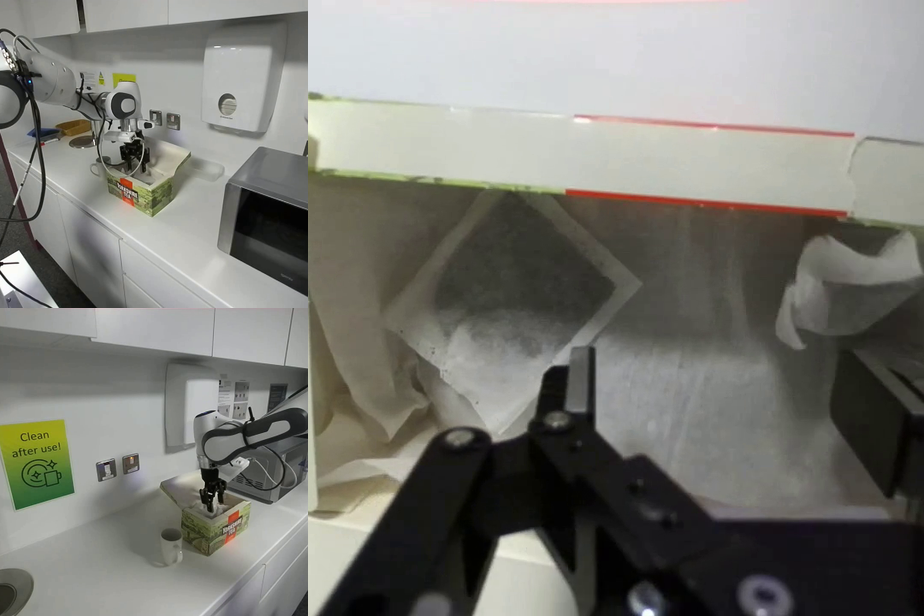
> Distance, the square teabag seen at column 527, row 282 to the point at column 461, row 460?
12.5 cm
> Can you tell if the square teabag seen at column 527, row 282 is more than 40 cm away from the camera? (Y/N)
N
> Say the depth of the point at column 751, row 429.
21.1 cm
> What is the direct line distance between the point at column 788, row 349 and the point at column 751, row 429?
2.9 cm
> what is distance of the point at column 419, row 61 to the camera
28.3 cm
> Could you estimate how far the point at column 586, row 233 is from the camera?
22.2 cm
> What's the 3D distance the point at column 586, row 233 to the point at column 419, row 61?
13.1 cm
